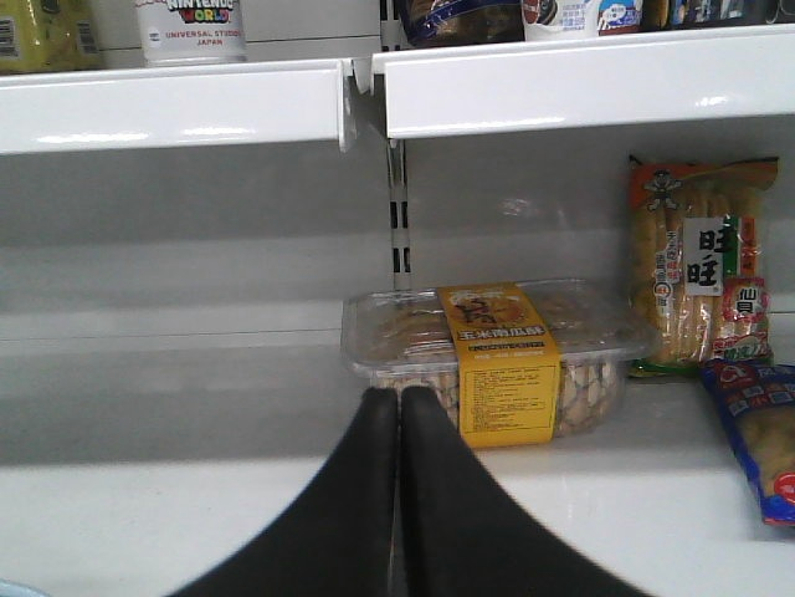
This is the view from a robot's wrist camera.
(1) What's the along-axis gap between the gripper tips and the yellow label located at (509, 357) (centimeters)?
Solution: 28.9
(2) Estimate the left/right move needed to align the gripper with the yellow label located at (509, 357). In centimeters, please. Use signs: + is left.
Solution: -8.5
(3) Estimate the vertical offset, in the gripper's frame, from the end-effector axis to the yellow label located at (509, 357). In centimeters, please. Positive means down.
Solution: 14.0
